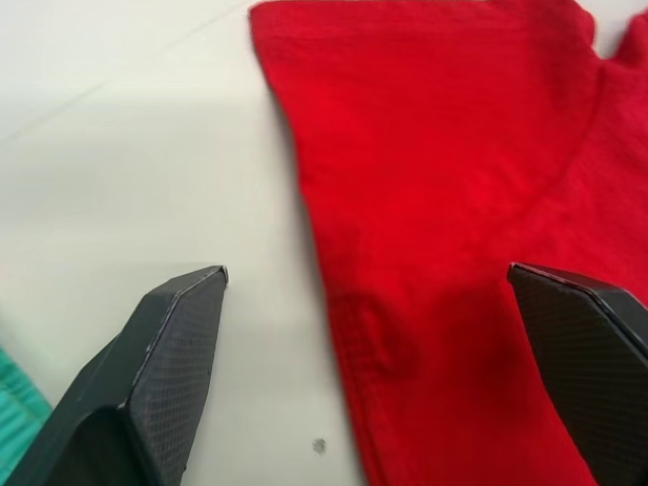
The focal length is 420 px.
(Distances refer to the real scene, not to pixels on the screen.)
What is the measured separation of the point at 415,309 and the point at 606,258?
0.06 meters

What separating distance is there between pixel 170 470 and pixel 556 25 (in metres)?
0.18

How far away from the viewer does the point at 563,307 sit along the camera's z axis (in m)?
0.08

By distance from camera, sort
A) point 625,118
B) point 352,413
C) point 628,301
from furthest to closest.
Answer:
point 625,118
point 352,413
point 628,301

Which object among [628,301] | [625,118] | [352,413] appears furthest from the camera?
[625,118]

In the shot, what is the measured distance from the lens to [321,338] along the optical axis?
0.325 ft

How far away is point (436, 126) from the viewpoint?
12.9 centimetres

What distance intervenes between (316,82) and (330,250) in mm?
62

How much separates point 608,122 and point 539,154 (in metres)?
0.03

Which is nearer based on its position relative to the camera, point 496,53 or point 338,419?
point 338,419

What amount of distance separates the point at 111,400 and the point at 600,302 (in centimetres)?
7.6

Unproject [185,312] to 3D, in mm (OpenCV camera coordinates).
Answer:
(-25, 12, 73)

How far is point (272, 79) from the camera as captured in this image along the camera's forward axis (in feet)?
0.44

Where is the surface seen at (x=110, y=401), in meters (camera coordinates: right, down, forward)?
(-0.028, 0.021, 0.054)

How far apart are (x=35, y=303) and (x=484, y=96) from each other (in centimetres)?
14.4

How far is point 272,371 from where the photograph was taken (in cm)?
9.5

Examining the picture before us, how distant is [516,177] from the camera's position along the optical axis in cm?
12.1

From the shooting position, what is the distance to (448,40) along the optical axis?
14.7 cm

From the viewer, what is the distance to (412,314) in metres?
0.09

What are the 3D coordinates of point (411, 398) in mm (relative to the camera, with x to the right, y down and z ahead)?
(17, 31, 82)

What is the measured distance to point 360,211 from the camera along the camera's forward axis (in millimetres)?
109

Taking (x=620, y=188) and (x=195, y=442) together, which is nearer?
(x=195, y=442)

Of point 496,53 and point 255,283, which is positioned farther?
point 496,53
